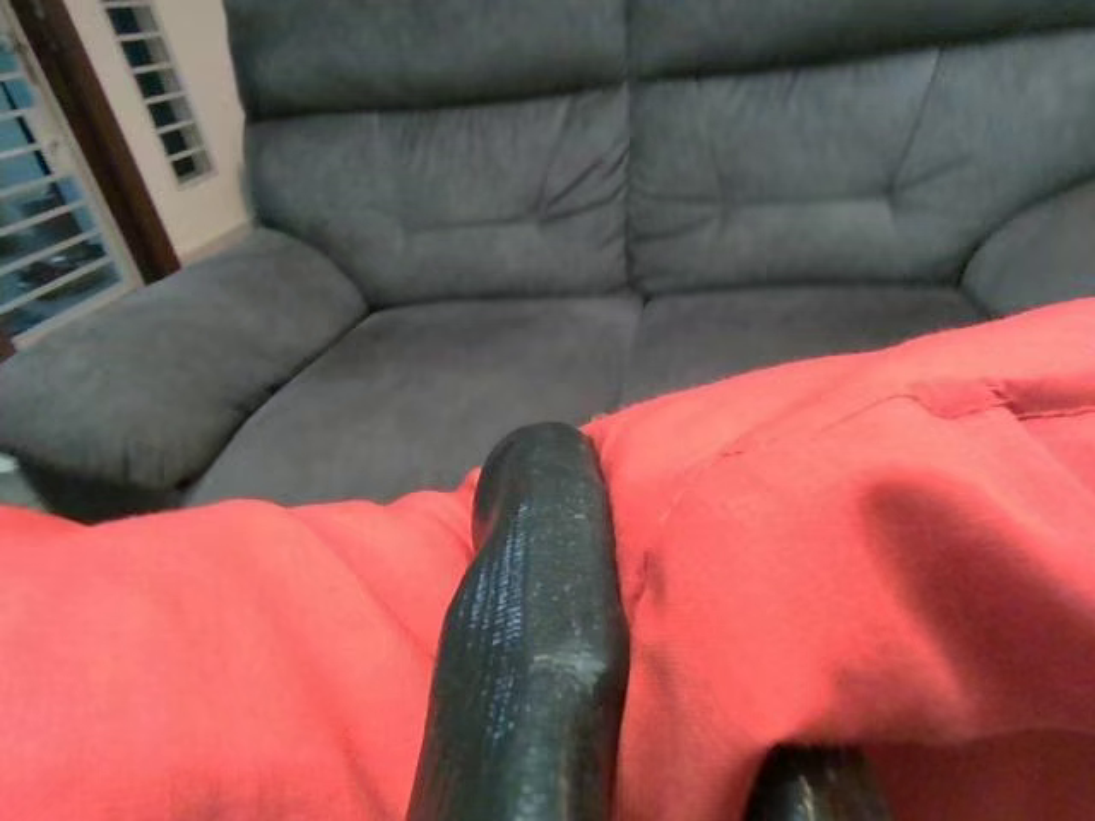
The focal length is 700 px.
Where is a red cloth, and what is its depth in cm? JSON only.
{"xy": [858, 534], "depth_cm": 5.6}
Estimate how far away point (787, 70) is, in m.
0.98
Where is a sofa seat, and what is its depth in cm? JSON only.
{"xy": [404, 406], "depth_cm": 84.9}
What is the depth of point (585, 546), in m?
0.06
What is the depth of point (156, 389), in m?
0.82
